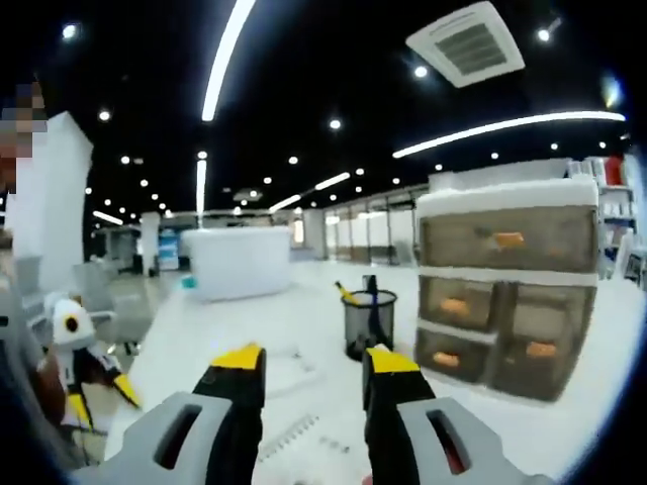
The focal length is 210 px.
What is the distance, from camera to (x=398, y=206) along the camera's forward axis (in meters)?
5.475

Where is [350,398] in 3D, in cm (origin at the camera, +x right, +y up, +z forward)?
(3.8, -17.6, 20.8)

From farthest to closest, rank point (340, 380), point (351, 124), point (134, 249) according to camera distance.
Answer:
point (134, 249)
point (351, 124)
point (340, 380)

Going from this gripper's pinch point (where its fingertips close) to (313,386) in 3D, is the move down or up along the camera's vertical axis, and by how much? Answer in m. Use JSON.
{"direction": "down", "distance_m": 0.123}

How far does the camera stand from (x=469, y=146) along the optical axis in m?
3.303

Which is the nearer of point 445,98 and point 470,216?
point 470,216

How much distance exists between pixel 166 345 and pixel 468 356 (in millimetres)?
513

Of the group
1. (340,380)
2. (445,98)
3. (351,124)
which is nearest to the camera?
(340,380)

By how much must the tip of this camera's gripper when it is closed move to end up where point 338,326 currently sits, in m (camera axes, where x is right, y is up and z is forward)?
(0.032, -0.111, 0.314)

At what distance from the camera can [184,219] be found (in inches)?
219.38

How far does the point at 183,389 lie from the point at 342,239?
5.633 m

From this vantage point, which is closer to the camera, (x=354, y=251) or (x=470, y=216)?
(x=470, y=216)

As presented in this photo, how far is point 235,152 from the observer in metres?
3.546

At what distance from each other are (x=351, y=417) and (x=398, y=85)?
2978 mm

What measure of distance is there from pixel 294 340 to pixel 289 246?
1.461ft

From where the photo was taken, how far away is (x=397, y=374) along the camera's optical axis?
0.078 m

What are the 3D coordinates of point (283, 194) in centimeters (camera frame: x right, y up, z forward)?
(-90.6, 146.9, 547.2)

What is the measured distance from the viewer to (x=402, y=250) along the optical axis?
2441mm

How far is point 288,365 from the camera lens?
28.0 cm

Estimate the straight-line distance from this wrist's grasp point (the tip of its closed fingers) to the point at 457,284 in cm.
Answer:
16.0

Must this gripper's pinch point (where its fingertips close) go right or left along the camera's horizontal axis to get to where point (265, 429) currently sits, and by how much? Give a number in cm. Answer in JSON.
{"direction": "left", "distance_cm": 6.5}

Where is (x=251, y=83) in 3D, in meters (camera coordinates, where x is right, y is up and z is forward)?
(-0.770, 1.930, 1.828)

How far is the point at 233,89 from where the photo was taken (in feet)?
6.119

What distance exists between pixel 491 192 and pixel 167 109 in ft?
10.707

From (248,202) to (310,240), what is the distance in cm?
206.5

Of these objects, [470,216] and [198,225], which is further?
[198,225]

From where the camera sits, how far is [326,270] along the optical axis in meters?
1.309
